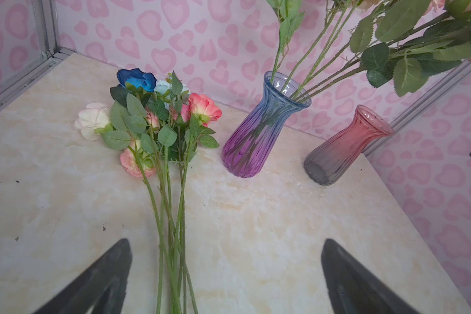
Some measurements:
Input: When laying out callouts, which side of the vase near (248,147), right or left, is farther from the gripper?
Output: right
Input: To measure how far the vase is from the gripper, holding the tape's zero end at the gripper, which way would the tape run as seen from the camera, right or left?
Output: right
